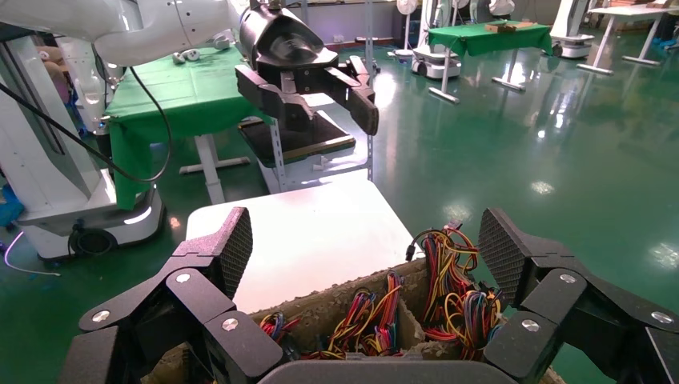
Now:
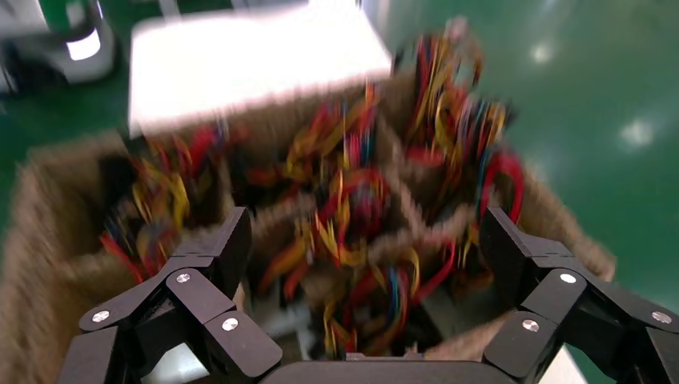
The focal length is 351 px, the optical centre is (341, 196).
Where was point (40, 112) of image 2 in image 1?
[87, 273]
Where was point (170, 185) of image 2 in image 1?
hidden
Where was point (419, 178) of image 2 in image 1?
[438, 353]
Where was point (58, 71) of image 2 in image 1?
[111, 237]
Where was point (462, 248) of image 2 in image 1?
out of view
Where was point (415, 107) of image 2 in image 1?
[428, 288]
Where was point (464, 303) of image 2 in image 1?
out of view
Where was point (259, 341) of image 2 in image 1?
on the gripper
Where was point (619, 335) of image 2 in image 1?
on the gripper
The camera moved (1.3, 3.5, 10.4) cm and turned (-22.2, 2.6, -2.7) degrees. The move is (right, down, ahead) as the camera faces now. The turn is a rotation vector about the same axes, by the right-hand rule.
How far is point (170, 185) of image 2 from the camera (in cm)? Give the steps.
In image 1: hidden, so can't triangulate
Estimated depth ~ 27.5 cm
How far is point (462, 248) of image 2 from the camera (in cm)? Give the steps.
In image 1: out of view, so can't triangulate
Estimated depth ~ 29.0 cm
